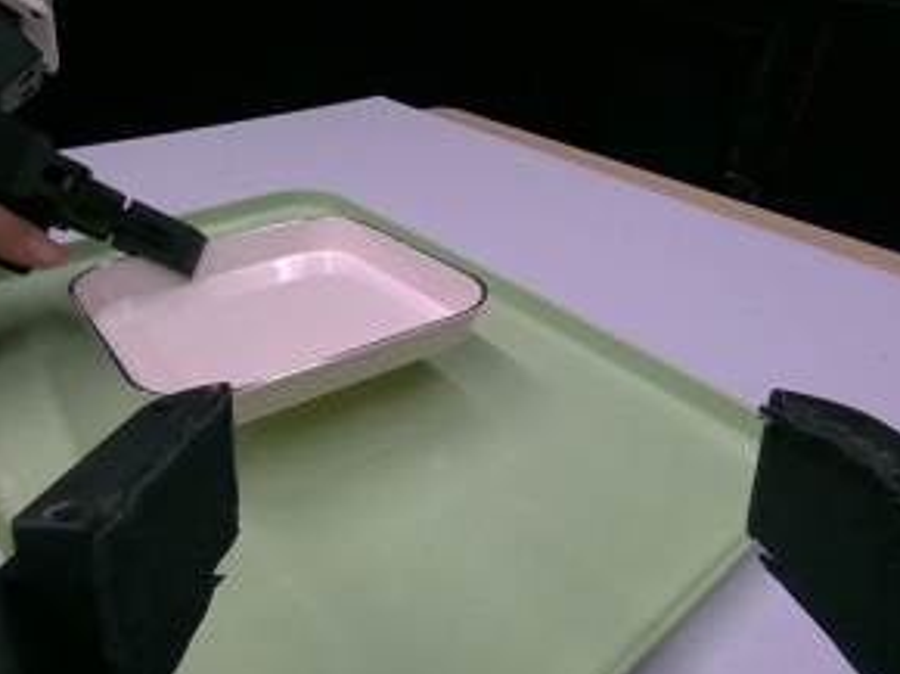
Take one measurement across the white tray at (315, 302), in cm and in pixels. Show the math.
Physical size ≈ 16.6 cm
Opposite edges: (112, 356), (469, 275)
Apparent size = sqrt((469 - 112)^2 + (356 - 275)^2) = 366 px
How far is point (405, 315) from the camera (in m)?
0.335
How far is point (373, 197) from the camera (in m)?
0.517
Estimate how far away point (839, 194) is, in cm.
152.3
